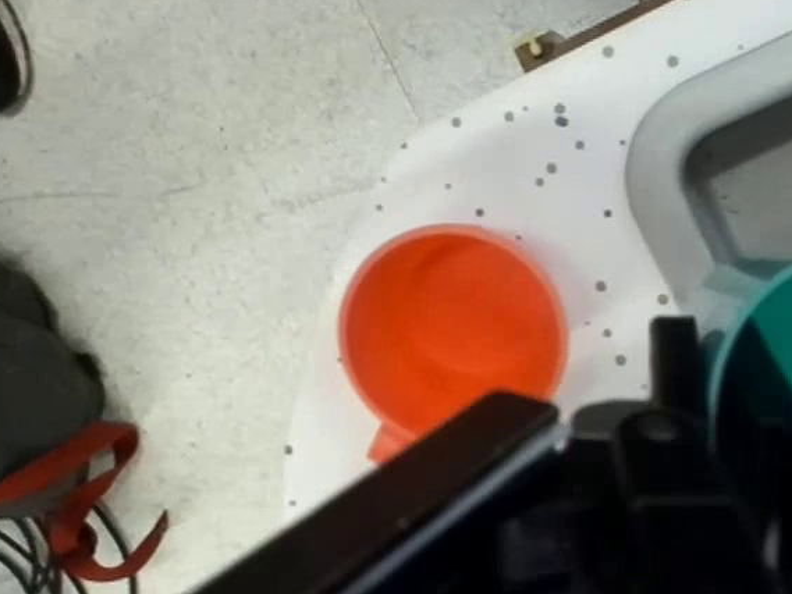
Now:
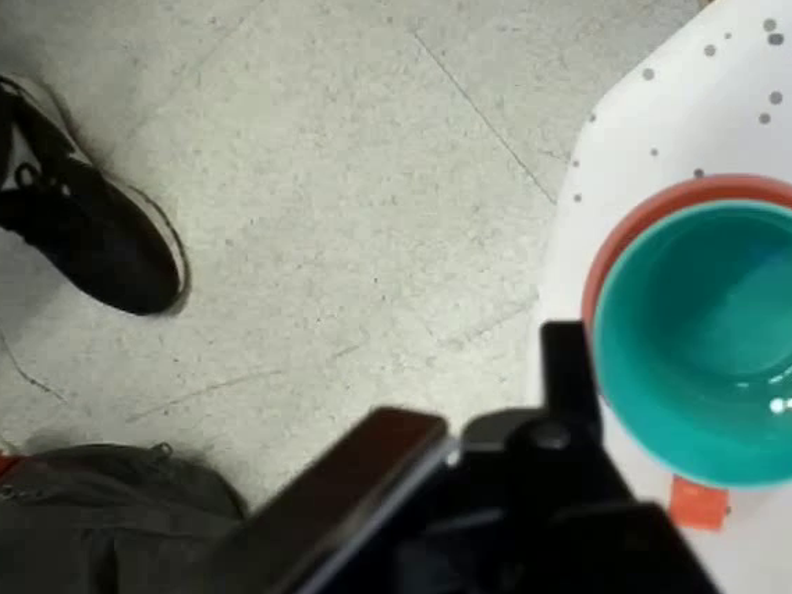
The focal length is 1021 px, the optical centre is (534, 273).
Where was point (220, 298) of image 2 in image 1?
[60, 110]
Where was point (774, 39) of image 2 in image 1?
[560, 121]
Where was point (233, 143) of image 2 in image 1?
out of view
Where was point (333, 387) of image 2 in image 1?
[160, 221]
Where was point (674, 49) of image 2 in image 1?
[481, 106]
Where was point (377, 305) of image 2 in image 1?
[219, 152]
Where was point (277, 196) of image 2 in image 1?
[136, 23]
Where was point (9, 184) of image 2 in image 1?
out of view
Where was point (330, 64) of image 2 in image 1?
out of view
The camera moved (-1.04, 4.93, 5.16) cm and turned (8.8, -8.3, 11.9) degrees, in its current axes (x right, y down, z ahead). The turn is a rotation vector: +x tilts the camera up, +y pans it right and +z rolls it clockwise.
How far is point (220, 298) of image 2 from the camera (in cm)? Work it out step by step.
Same point in image 1: (60, 110)
Lens distortion: small
Without the rotation = (60, 110) rotated by (-8.8, 8.3, -11.9) degrees = (225, 352)
Shift in y = 352 − 298 = 54 px
Pixels from centre = 352 − 273 = 79 px
Depth = (focal length × move down − pixels from centre × move ahead) ÷ shift = (1021 × 4.93 − 79 × 5.16) ÷ 54 = (5033.53 − 407.64) ÷ 54 = 4625.89 ÷ 54 = 85.7 cm
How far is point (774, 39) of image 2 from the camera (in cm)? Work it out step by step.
Same point in image 1: (560, 121)
Lens distortion: small
Without the rotation = (560, 121) rotated by (-8.8, 8.3, -11.9) degrees = (692, 260)
Shift in y = 260 − 39 = 221 px
Pixels from centre = 260 − 273 = -13 px
Depth = (focal length × move down − pixels from centre × move ahead) ÷ shift = (1021 × 4.93 − (-13) × 5.16) ÷ 221 = (5033.53 − (-67.08)) ÷ 221 = 5100.61 ÷ 221 = 23.1 cm
